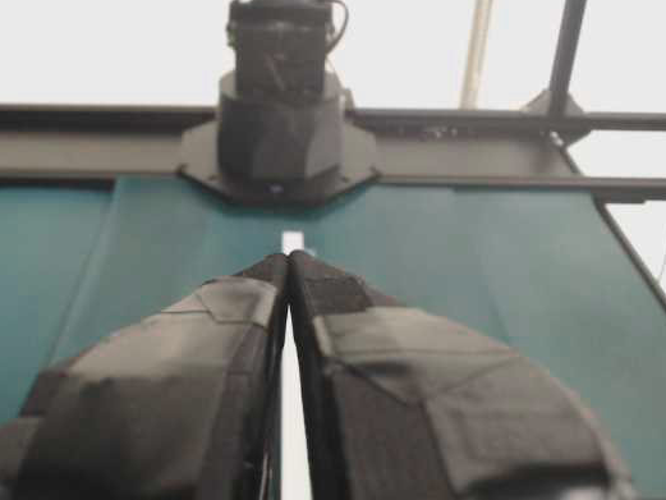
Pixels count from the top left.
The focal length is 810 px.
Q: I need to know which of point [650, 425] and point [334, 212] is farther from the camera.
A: point [334, 212]
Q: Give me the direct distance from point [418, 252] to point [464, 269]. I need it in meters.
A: 0.041 m
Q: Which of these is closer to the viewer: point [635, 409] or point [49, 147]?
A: point [635, 409]
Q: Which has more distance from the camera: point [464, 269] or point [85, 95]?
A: point [85, 95]
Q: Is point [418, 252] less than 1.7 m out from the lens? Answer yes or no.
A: yes
